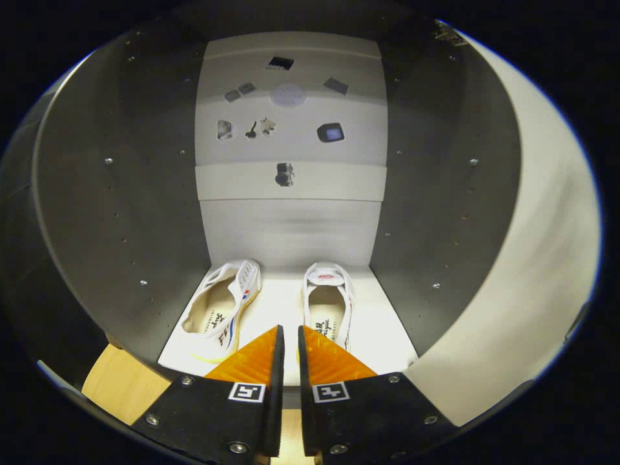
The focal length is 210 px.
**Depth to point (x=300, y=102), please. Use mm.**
302 millimetres

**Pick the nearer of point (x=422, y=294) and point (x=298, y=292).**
point (x=422, y=294)

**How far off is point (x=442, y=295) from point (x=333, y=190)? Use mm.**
261 millimetres

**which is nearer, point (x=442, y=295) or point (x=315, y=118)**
point (x=442, y=295)

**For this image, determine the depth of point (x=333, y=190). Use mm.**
366 millimetres

